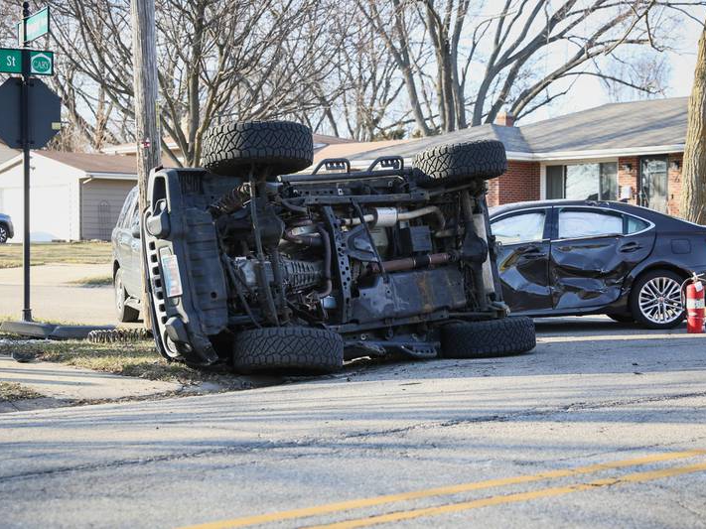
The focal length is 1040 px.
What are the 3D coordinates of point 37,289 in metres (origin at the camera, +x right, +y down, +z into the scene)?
(-6.01, 0.47, 19.78)

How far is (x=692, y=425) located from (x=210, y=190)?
15.1 feet

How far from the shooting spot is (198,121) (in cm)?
2049

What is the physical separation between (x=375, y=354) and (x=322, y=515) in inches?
193

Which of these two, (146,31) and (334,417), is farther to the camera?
(146,31)

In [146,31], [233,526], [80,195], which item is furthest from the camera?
[80,195]

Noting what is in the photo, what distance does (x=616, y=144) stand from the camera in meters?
29.8

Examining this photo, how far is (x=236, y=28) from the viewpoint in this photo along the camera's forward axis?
18.9 m

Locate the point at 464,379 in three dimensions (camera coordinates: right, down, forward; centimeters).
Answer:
(90, 94, 841)

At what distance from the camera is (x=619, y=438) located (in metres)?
6.00

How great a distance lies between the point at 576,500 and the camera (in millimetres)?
4715

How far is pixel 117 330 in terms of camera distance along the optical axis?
10950 mm

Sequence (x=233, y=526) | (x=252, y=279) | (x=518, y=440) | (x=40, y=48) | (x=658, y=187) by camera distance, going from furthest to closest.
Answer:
(x=658, y=187), (x=40, y=48), (x=252, y=279), (x=518, y=440), (x=233, y=526)

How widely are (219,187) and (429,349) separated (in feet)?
8.12

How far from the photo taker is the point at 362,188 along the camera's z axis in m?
9.90

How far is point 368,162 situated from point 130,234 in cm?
2166

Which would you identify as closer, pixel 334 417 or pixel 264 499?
pixel 264 499

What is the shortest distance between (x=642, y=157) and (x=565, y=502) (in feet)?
87.3

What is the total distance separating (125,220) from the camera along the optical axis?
13.9 metres

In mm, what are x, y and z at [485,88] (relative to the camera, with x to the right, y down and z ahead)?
(5530, -7359, 43331)

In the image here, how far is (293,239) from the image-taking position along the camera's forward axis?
9.23 meters

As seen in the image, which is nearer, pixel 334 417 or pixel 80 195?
pixel 334 417

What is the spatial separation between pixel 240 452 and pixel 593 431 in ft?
6.91
